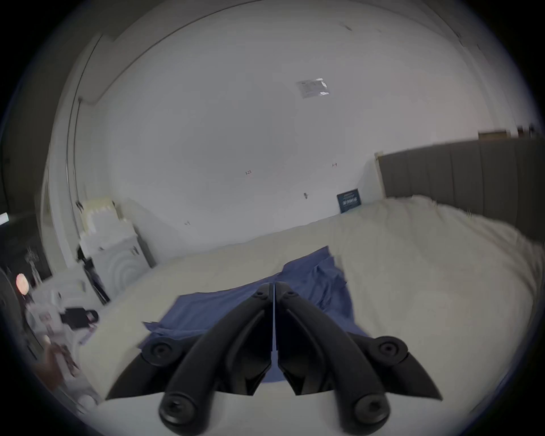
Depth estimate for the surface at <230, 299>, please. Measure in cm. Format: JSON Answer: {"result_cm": 48.8}
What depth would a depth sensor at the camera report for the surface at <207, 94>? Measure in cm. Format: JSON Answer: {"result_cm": 100.5}
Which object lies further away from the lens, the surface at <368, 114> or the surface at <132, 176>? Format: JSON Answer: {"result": "surface at <132, 176>"}
